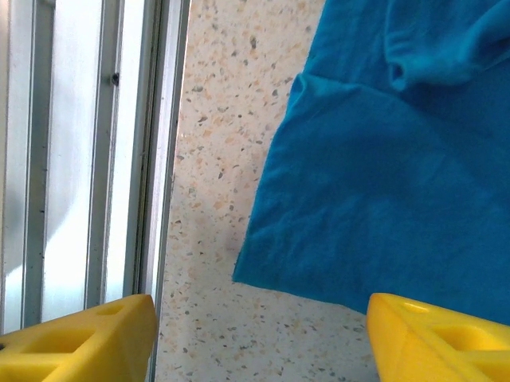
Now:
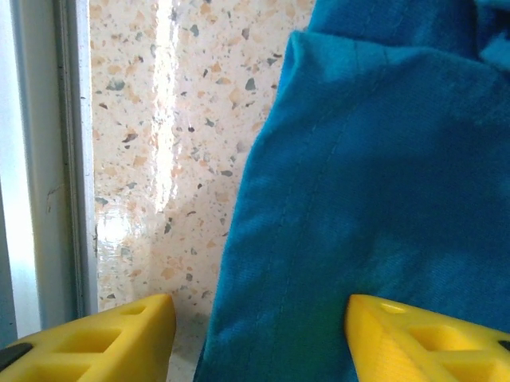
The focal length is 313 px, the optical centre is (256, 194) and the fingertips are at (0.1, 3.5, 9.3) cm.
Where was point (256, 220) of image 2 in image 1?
[276, 170]
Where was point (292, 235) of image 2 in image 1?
[295, 182]
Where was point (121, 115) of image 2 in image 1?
[199, 106]
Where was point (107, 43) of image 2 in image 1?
[195, 65]
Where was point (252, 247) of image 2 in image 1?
[273, 186]
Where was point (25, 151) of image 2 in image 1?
[134, 125]
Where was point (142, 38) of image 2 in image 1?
[215, 64]
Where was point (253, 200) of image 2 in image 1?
[275, 159]
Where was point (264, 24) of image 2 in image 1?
[283, 61]
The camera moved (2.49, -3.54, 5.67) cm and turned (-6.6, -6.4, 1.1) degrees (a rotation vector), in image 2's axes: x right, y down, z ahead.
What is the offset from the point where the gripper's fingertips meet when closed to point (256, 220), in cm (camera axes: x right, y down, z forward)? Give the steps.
Same point in image 1: (276, 170)
Lens distortion: small
Corrected for the turn = (276, 170) rotated by (6.6, 6.4, -1.1) degrees = (311, 132)
Shift in y = 132 - 220 = -88 px
Pixels from centre = 132 - 194 = -62 px
Depth = (focal length * move down - pixels from centre * move ahead) / shift = (313 * (-3.54) - (-62) * 5.67) / (-88) = (-1108.02 - (-351.54)) / (-88) = -756.48 / (-88) = 8.6 cm
Right of the camera = (x - centre x) * depth / focal length = (256 - 256) * 8.6 / 313 = 0.0 cm
Down from the camera = (y - centre y) * depth / focal length = (220 - 194) * 8.6 / 313 = 0.7 cm
From the fingertips = (right, down, depth) - fingertips = (0.0, 0.7, 8.6) - (0.1, 3.5, 9.3) = (-0.1, -2.8, -0.7) cm
Would the fingertips close on that exact spot? no
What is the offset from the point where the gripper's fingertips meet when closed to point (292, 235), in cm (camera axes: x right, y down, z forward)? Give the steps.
Same point in image 1: (295, 182)
Lens distortion: small
Corrected for the turn = (295, 182) rotated by (6.6, 6.4, -1.1) degrees = (331, 144)
Shift in y = 144 - 235 = -91 px
Pixels from centre = 144 - 194 = -50 px
Depth = (focal length * move down - pixels from centre * move ahead) / shift = (313 * (-3.54) - (-50) * 5.67) / (-91) = (-1108.02 - (-283.5)) / (-91) = -824.52 / (-91) = 9.1 cm
Right of the camera = (x - centre x) * depth / focal length = (292 - 256) * 9.1 / 313 = 1.0 cm
Down from the camera = (y - centre y) * depth / focal length = (235 - 194) * 9.1 / 313 = 1.2 cm
From the fingertips = (right, down, depth) - fingertips = (1.0, 1.2, 9.1) - (0.1, 3.5, 9.3) = (0.9, -2.3, -0.2) cm
Would the fingertips close on that exact spot? no
